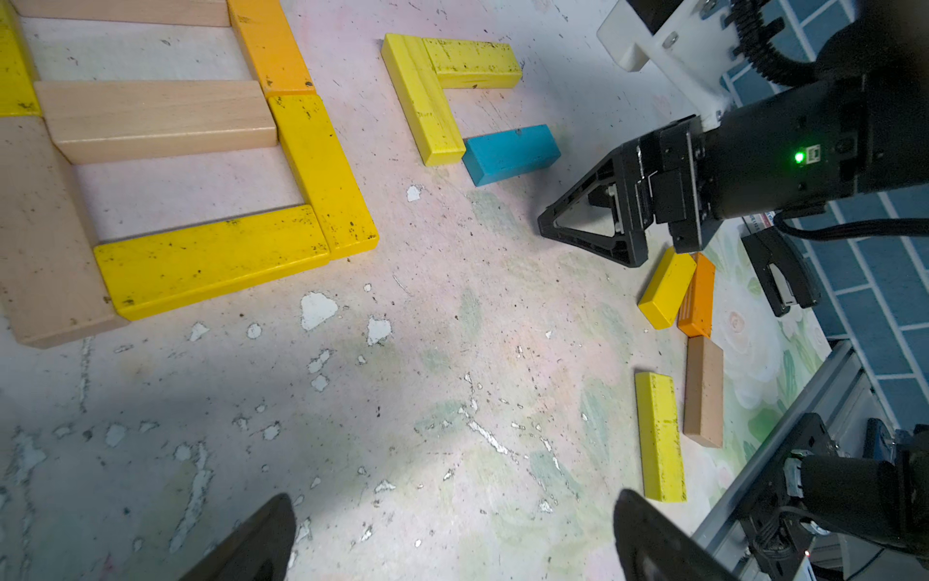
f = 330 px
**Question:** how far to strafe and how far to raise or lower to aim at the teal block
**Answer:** right: 1.6 inches, then up: 3.0 inches

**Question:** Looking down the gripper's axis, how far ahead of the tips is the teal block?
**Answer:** about 8.2 inches

